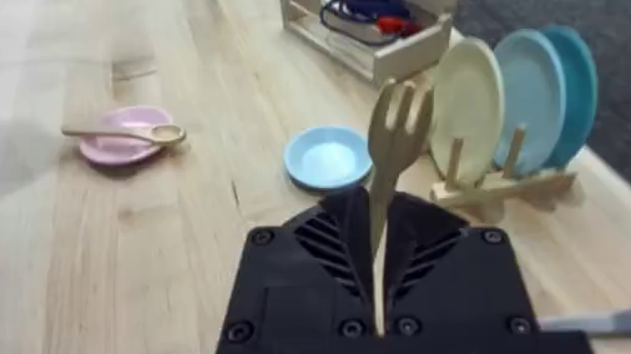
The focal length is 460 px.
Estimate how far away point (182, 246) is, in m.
0.341
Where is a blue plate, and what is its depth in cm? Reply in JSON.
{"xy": [573, 49], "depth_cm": 33.0}
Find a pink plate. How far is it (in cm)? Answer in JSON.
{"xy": [107, 150], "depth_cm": 40.4}
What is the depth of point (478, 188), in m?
0.365
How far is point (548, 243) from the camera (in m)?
0.348
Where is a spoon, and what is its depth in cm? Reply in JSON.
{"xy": [165, 135], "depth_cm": 40.4}
